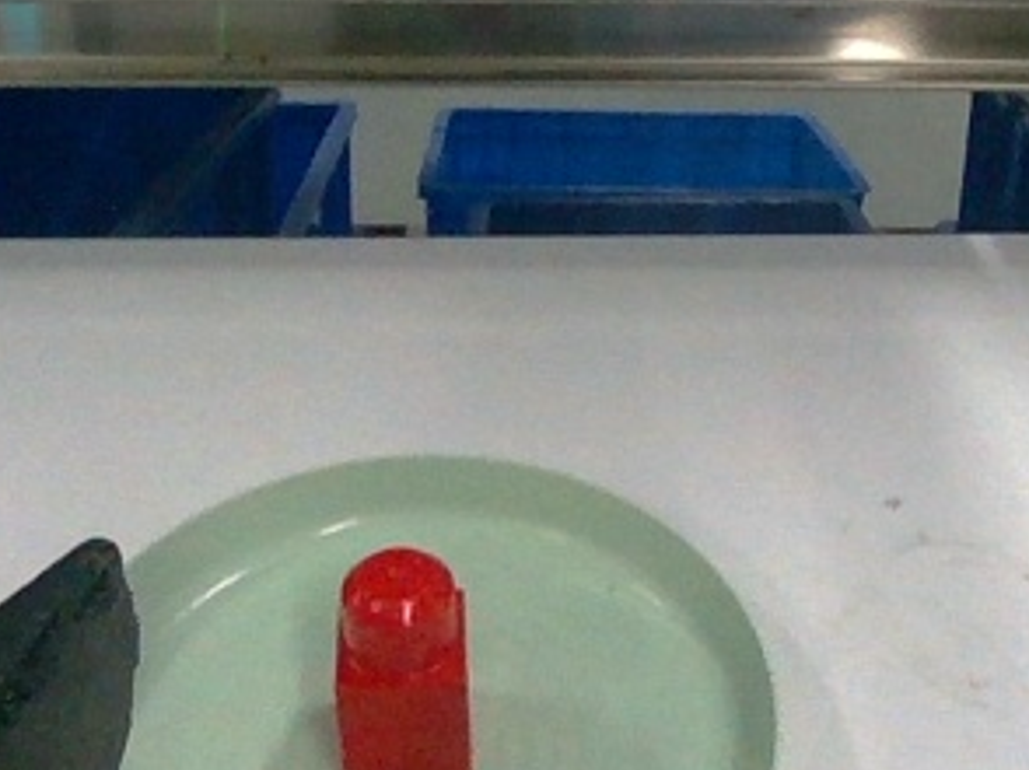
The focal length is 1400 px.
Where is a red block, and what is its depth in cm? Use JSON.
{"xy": [400, 649], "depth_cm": 31.4}
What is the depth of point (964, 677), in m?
0.378
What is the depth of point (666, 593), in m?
0.393
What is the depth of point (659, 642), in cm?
38.3
